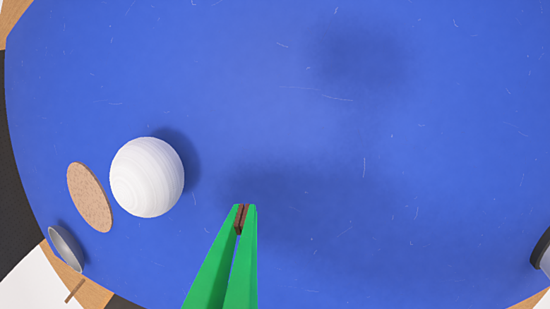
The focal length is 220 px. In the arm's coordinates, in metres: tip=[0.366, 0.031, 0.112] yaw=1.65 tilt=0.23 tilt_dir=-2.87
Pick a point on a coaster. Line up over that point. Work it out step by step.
Coaster: at (90, 197)
Spot straight below the gripper: (262, 174)
Gap right in the picture ≈ -0.222 m
Gap up in the picture ≈ -0.031 m
Picture right, in the arm's axes = (cos(yaw), sin(yaw)) = (cos(1.65), sin(1.65)) = (-0.079, 0.997)
Picture up, in the arm's axes = (-sin(yaw), cos(yaw)) = (-0.997, -0.079)
Move = gap right * picture right + gap up * picture up = -0.222 * (-0.079, 0.997) + (-0.031) * (-0.997, -0.079) = (0.048, -0.219) m
Target = tip + move = (0.366, 0.031) + (0.048, -0.219) = (0.414, -0.188) m
Distance to move = sqrt(0.048^2 + (-0.219)^2) = 0.224 m
Lined up before the move (within 0.02 m)? 0.224 >= 0.02, so no
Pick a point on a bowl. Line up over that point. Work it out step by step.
Bowl: at (66, 251)
Spot straight below the gripper: (262, 174)
Gap right in the picture ≈ -0.417 m
Gap up in the picture ≈ -0.158 m
Picture right, in the arm's axes = (cos(yaw), sin(yaw)) = (cos(1.65), sin(1.65)) = (-0.079, 0.997)
Picture up, in the arm's axes = (-sin(yaw), cos(yaw)) = (-0.997, -0.079)
Move = gap right * picture right + gap up * picture up = -0.417 * (-0.079, 0.997) + (-0.158) * (-0.997, -0.079) = (0.190, -0.403) m
Target = tip + move = (0.366, 0.031) + (0.190, -0.403) = (0.556, -0.372) m
Distance to move = sqrt(0.190^2 + (-0.403)^2) = 0.446 m
Lined up before the move (within 0.02 m)? 0.446 >= 0.02, so no
